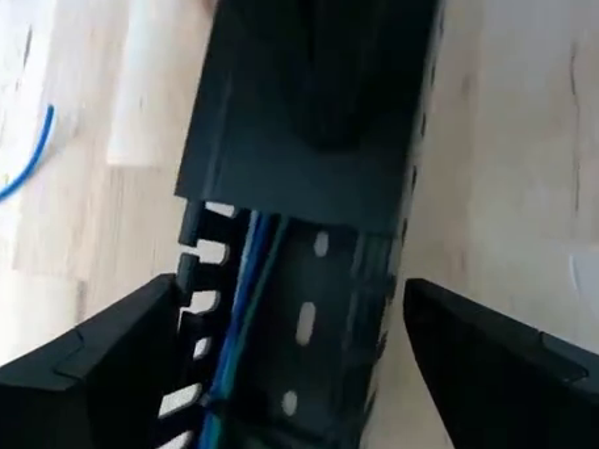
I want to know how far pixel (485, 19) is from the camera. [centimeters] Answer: 13.6
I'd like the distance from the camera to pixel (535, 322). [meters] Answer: 0.120
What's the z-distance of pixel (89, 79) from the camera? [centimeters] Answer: 17.7
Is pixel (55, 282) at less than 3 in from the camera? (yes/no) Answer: no
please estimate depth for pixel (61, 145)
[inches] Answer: 6.9
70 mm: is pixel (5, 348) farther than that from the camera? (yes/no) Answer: yes
